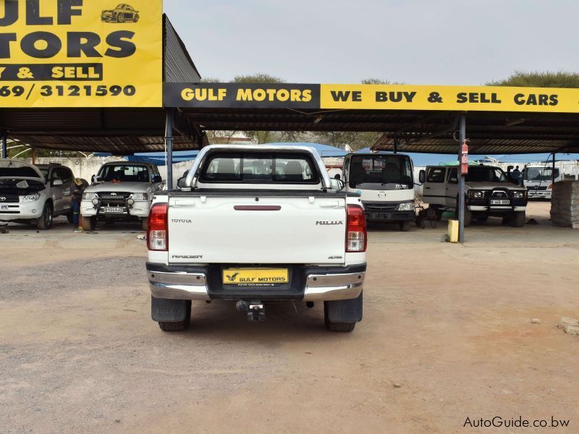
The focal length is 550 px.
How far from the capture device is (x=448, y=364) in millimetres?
4441

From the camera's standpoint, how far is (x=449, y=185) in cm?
1736

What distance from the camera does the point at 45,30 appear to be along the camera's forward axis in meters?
12.2

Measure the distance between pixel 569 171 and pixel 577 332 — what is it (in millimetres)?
30271

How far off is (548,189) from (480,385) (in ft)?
94.9

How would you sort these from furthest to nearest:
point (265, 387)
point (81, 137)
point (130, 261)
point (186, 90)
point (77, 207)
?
point (81, 137), point (77, 207), point (186, 90), point (130, 261), point (265, 387)

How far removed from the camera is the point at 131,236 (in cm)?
1334

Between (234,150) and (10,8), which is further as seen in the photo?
(10,8)

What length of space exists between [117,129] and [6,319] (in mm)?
12942

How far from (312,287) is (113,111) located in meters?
13.2

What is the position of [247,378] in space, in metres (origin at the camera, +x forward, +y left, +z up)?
(4.10, 0.31, -1.20)

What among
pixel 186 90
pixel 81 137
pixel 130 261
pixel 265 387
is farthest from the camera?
pixel 81 137

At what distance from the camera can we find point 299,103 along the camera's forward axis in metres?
12.1

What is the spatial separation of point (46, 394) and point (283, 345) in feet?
6.52

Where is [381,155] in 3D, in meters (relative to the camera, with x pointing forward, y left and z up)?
(15.09, -2.53, 1.67)

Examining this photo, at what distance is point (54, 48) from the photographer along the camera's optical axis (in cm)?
1213

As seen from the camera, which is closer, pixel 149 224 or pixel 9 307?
pixel 149 224

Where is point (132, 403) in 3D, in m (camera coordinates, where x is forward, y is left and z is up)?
(3.62, 1.03, -1.23)

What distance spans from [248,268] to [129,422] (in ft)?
5.33

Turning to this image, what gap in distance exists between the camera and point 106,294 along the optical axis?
6.96 m

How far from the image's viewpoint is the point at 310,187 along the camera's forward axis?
262 inches

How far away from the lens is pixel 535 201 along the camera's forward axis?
31.1 meters

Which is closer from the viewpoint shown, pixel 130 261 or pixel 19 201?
pixel 130 261
